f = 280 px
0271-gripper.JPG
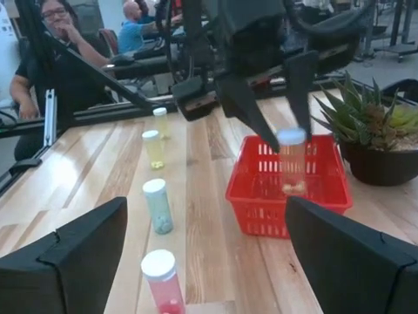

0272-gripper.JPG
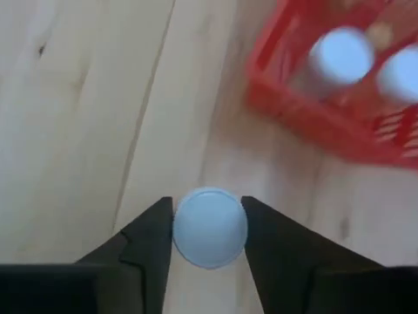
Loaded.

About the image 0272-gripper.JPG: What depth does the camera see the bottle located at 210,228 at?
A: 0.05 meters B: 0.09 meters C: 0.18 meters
B
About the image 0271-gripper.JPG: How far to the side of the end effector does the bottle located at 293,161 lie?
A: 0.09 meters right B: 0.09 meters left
A
